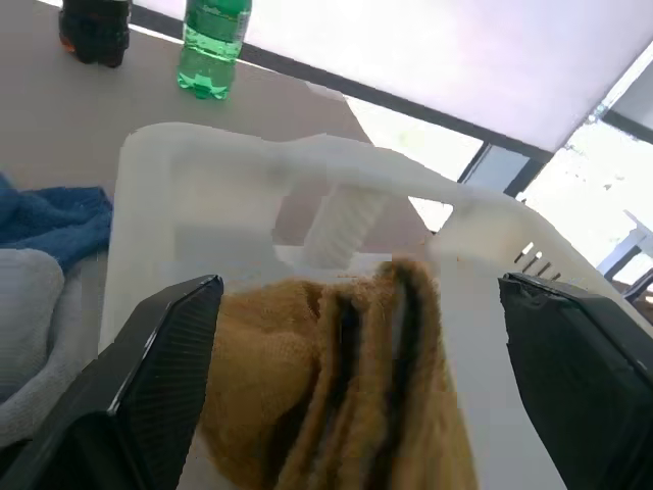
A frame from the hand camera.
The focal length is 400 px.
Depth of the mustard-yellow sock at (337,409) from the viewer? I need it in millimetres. 104 millimetres
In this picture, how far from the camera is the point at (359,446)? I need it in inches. 3.8 inches
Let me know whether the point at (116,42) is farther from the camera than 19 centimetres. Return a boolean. true
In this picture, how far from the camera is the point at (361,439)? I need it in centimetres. 9.8 centimetres
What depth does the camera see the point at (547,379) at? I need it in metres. 0.079 metres
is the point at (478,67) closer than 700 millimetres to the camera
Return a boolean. false
